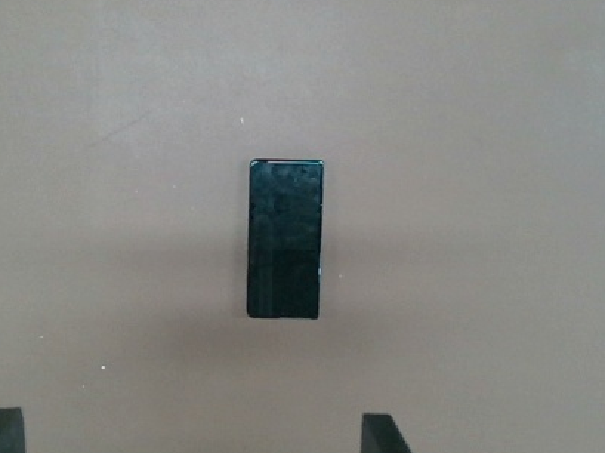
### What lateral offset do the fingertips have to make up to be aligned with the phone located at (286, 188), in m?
Right 0.063 m

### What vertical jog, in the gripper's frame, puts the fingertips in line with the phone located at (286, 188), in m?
Up 0.041 m

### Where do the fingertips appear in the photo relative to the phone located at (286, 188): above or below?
Below

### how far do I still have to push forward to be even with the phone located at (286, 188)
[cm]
39.9 cm

